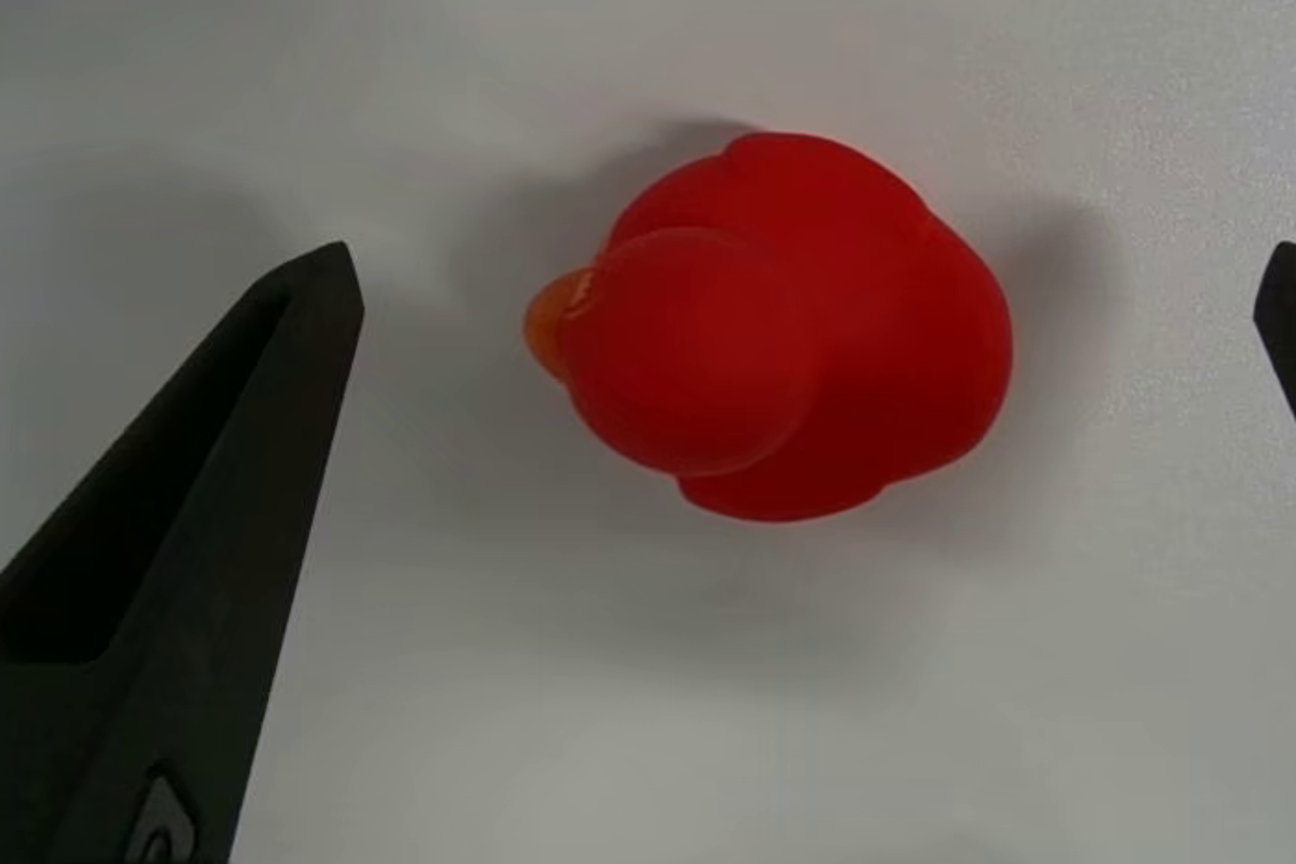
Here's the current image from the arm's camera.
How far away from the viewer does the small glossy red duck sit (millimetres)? The small glossy red duck sits about 123 millimetres away.
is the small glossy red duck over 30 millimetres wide Yes.
